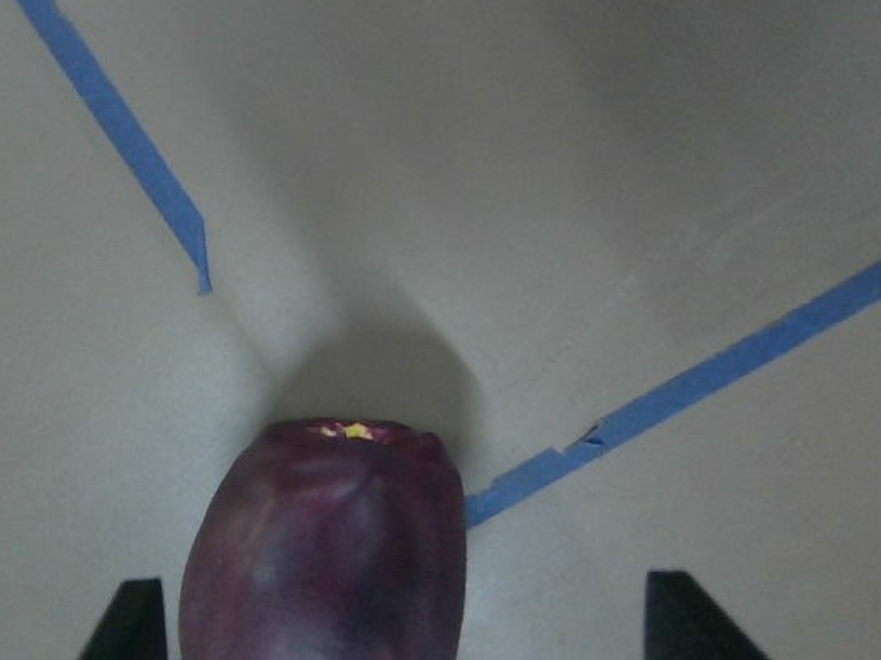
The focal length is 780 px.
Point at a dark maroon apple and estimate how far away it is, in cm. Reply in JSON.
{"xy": [325, 579], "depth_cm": 19.0}
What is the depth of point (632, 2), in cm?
20.7
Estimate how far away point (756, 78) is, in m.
0.21
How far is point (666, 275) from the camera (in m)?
0.22
